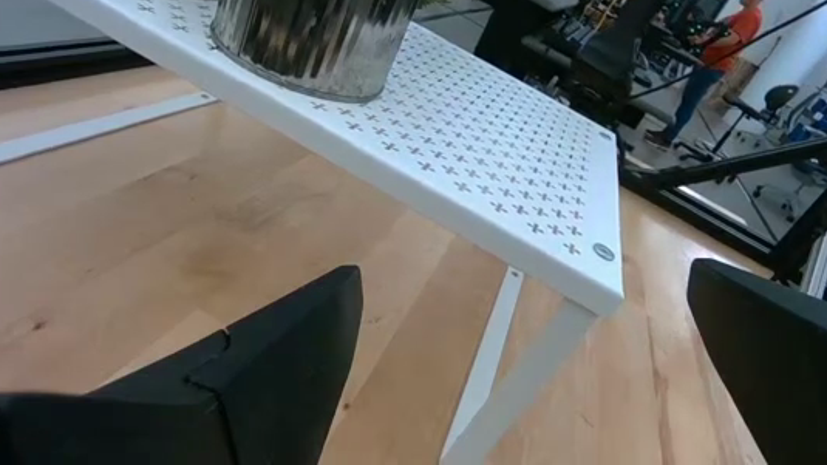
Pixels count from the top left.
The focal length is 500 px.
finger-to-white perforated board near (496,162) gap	0.125 meters.
